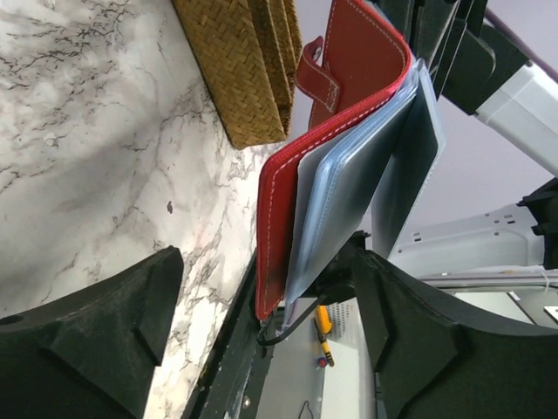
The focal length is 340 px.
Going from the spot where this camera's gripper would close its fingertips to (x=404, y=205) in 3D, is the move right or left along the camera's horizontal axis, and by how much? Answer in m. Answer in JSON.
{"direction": "right", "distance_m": 0.054}

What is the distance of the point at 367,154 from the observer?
11.5cm

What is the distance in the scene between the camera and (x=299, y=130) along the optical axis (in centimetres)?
70.9

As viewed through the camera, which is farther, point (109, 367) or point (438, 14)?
point (438, 14)

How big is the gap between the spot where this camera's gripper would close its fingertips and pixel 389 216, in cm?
5.7

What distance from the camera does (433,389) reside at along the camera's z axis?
0.072m

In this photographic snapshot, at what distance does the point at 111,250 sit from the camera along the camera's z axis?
19.9 centimetres

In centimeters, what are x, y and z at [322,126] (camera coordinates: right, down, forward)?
(1.2, -2.6, 10.0)

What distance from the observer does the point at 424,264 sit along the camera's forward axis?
1.389ft

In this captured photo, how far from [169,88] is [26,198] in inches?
6.10

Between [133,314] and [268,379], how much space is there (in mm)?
423

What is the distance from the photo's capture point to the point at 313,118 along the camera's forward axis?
0.709 feet

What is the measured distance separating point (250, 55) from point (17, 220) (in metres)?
0.232

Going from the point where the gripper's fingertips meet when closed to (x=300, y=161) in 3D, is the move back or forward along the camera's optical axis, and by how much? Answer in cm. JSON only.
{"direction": "back", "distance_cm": 5.2}

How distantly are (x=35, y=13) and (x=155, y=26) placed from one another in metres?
0.109

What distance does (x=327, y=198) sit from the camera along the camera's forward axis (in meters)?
0.109

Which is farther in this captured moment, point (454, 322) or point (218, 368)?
point (218, 368)

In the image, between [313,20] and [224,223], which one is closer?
[224,223]

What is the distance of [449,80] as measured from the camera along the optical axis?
26.7cm

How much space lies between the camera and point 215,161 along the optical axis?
35.0 cm

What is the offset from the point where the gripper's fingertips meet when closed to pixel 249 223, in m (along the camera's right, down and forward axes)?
(-0.035, -0.007, 0.292)

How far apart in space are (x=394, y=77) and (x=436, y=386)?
11.9cm

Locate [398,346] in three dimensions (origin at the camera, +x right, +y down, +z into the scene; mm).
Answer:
(32, 36, 93)

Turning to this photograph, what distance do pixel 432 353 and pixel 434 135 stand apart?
0.225 ft

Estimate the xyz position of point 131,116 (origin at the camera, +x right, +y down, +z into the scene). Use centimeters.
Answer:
(-9.9, -6.4, 22.2)

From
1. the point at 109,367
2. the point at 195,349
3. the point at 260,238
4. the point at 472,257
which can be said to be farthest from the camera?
the point at 472,257

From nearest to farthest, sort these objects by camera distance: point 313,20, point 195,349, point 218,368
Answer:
point 195,349
point 218,368
point 313,20
